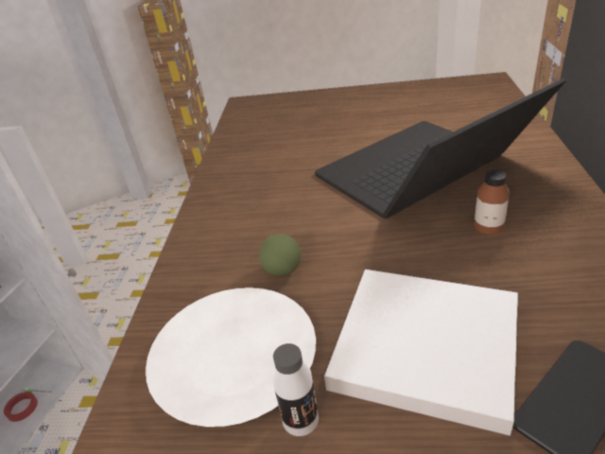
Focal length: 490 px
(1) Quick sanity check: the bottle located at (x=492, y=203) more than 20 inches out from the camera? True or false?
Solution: true
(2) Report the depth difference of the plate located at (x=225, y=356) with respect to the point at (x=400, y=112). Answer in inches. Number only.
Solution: -21.9
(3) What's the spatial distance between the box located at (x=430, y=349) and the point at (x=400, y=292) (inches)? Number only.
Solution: 4.1
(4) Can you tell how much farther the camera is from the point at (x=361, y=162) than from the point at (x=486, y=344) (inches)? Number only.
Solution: 16.6
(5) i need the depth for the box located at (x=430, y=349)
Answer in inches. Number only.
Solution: 23.5
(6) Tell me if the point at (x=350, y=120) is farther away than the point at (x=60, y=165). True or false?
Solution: false
